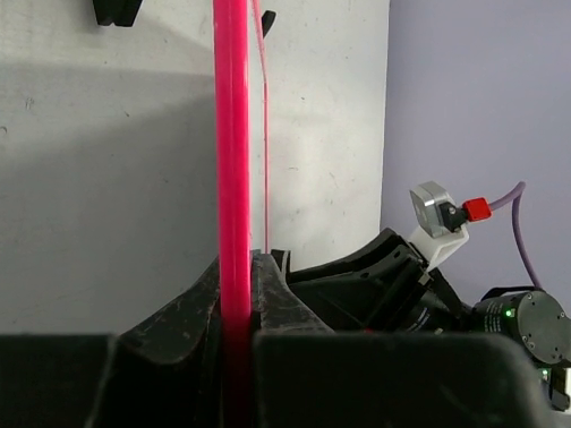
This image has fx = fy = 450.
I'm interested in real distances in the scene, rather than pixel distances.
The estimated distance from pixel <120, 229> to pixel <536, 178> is 68.3 centimeters.
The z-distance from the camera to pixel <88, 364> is 3.4 centimeters.
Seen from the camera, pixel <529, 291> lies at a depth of 36.9 centimeters.
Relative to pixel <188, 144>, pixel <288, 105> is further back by 13.5 centimeters.
